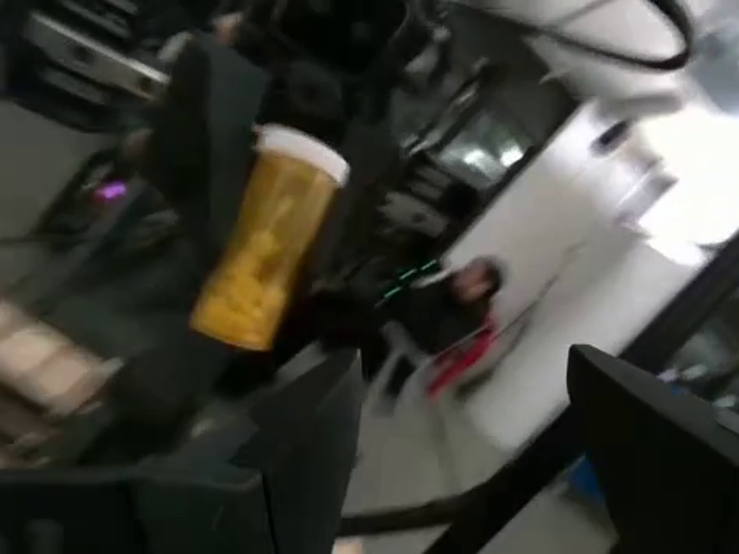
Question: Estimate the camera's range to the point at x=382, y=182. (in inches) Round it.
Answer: Roughly 8 inches

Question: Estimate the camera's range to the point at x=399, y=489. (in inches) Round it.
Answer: Roughly 109 inches

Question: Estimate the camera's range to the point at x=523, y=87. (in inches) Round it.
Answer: Roughly 162 inches

